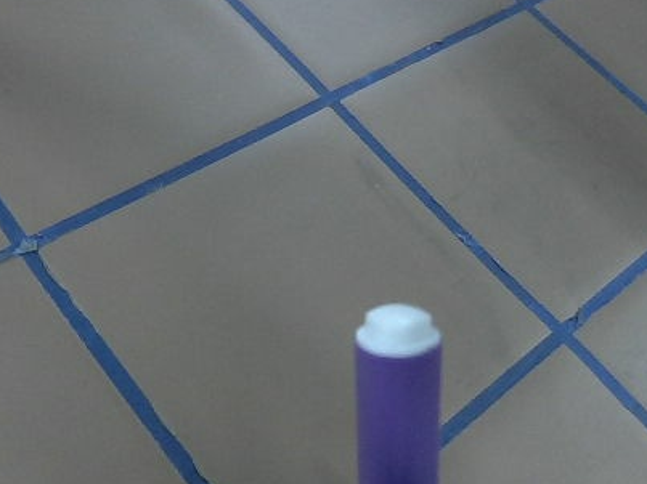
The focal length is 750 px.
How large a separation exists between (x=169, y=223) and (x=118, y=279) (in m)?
0.051

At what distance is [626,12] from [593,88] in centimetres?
11.9

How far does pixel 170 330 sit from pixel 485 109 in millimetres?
305

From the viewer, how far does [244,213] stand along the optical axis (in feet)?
1.599

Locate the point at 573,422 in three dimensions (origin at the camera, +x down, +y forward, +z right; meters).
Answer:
(0.110, 0.448, 0.153)

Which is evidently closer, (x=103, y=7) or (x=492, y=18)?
(x=103, y=7)

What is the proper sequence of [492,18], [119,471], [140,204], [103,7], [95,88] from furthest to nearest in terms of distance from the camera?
[492,18], [103,7], [95,88], [140,204], [119,471]

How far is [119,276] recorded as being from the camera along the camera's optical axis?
1.460ft

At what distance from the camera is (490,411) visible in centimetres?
44.1

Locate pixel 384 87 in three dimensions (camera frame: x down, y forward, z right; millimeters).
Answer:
(-117, 577, 46)

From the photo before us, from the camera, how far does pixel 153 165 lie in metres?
0.494

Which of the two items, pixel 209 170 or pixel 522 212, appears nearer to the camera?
pixel 209 170

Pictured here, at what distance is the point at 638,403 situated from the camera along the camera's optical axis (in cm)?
46.5

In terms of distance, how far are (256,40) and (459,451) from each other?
33.7 centimetres

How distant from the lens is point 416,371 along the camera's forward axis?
0.424ft

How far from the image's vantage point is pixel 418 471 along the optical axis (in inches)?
5.28

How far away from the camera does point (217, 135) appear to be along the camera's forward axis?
51.9cm

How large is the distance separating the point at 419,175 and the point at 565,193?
0.113m

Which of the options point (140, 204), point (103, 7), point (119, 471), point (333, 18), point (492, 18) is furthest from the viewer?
point (492, 18)

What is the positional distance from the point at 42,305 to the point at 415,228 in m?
0.239

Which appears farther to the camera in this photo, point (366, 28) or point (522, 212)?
point (366, 28)

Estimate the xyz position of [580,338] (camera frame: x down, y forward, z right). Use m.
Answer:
(0.064, 0.484, 0.168)

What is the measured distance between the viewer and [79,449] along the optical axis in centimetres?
38.4
